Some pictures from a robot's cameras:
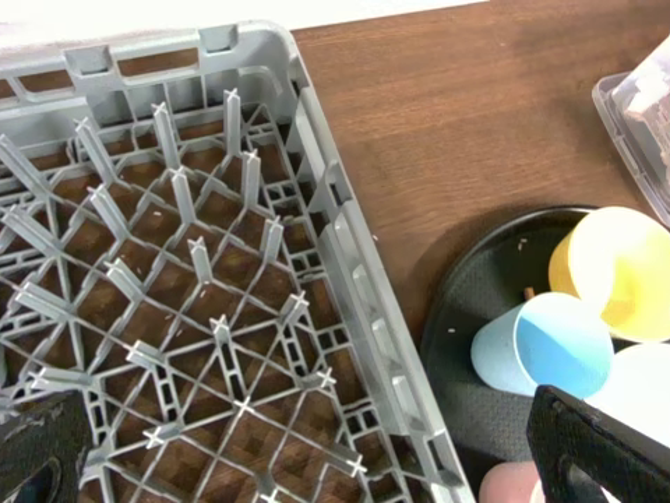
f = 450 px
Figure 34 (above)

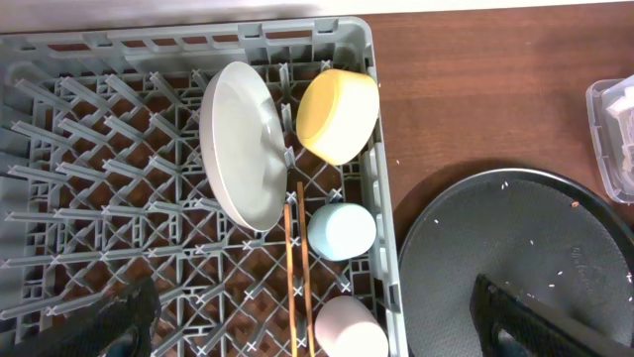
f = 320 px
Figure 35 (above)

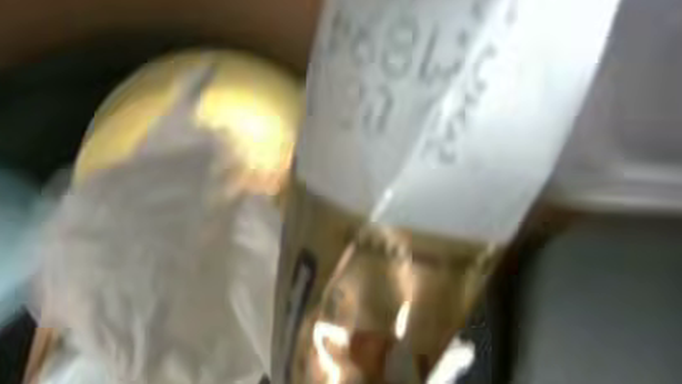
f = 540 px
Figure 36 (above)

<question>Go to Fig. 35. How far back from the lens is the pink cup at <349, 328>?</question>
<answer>333mm</answer>
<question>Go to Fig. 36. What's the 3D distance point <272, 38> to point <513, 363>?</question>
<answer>213mm</answer>
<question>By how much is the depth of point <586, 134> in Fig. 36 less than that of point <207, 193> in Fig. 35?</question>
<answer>168mm</answer>
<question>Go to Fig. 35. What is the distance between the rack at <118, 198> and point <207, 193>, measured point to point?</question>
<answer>122mm</answer>
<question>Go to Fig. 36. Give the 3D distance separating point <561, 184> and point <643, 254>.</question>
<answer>56mm</answer>
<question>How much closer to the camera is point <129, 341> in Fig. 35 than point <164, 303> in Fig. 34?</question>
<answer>272mm</answer>
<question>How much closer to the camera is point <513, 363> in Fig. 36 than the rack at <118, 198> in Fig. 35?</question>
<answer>153mm</answer>
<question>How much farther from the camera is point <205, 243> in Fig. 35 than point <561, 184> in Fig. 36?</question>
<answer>155mm</answer>
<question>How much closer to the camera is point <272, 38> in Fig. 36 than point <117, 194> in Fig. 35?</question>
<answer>158mm</answer>
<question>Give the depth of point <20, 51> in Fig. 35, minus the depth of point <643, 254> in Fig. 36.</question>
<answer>119mm</answer>
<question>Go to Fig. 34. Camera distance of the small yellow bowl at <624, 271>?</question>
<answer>447mm</answer>
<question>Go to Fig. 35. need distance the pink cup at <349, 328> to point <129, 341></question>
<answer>287mm</answer>
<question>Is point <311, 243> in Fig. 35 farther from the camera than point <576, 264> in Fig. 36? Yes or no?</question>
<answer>yes</answer>
